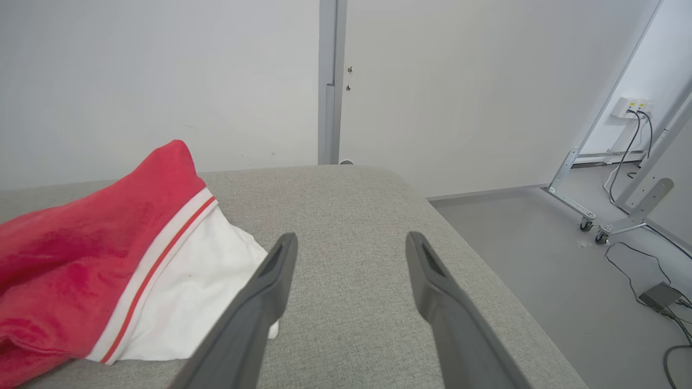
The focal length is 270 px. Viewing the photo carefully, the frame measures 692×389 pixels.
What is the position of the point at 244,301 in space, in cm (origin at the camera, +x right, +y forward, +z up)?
(-2.7, 7.3, -3.0)

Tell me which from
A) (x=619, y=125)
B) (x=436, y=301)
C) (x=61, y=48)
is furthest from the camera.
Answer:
(x=619, y=125)

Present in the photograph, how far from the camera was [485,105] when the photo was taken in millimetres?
697

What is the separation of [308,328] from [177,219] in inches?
5.38

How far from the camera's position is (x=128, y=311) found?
184 millimetres

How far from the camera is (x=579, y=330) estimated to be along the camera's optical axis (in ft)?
1.922

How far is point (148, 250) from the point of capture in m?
0.203

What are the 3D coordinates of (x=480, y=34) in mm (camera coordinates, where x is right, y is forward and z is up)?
(307, 588, 350)

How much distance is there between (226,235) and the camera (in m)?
0.234

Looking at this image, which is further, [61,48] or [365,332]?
[61,48]

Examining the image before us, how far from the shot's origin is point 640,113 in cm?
109.2

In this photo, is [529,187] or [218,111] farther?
[529,187]

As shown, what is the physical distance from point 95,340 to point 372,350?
190 mm

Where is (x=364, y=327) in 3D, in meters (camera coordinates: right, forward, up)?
(0.017, 0.216, -0.111)

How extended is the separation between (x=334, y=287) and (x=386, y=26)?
50.9 centimetres

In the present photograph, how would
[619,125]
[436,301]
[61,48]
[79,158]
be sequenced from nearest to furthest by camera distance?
[436,301]
[61,48]
[79,158]
[619,125]

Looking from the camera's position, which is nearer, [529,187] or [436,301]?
[436,301]

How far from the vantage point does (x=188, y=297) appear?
8.09 inches

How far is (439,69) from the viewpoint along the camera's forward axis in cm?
60.7

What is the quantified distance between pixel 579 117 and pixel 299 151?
902 millimetres

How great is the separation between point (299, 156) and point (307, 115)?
0.293 ft

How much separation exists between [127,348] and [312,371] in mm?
131

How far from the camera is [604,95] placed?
0.803m
